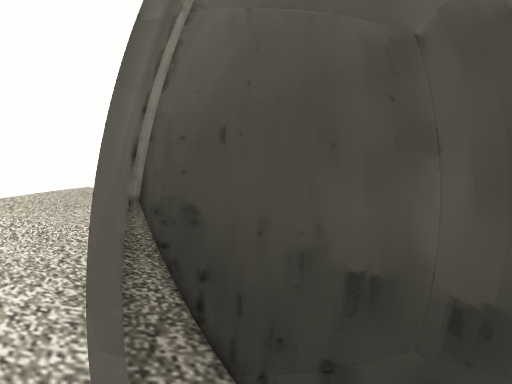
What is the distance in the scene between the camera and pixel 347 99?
11.9cm

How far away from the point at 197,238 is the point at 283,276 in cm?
18.9

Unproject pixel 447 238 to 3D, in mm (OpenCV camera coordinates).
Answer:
(72, 17, 66)

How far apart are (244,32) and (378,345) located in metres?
0.370

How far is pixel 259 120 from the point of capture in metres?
0.204

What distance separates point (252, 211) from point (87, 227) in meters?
0.740

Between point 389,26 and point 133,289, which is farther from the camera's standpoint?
point 133,289

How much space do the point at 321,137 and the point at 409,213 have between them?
0.071 m

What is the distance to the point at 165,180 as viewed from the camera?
636mm

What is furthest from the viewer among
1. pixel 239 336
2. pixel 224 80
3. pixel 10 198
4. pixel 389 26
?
pixel 10 198

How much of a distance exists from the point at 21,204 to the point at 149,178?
2.333 feet

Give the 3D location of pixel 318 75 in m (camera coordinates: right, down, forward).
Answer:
(0.043, -0.079, 0.142)

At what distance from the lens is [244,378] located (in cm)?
16.2

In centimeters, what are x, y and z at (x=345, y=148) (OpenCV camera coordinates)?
(4.8, -2.3, 11.8)

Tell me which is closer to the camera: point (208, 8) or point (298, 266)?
point (298, 266)

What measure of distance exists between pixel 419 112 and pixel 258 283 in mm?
153

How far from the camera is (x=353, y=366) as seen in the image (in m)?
0.086

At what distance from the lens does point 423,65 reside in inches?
3.06

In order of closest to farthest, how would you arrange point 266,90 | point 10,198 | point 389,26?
point 389,26 < point 266,90 < point 10,198

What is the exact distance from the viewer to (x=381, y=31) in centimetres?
9.7

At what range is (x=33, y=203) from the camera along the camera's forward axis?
2.479 feet

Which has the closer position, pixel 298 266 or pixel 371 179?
pixel 371 179

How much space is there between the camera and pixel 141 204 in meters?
1.581
